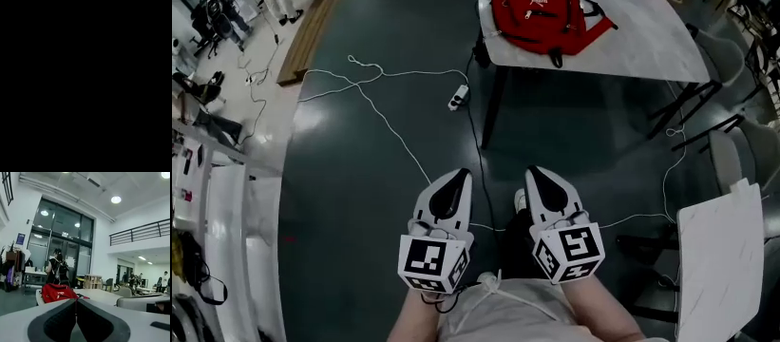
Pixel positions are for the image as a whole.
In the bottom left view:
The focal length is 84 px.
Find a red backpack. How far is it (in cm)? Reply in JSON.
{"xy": [59, 293], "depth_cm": 79.8}
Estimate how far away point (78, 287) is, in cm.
411.1
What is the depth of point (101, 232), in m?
4.879
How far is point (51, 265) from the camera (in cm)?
181.5
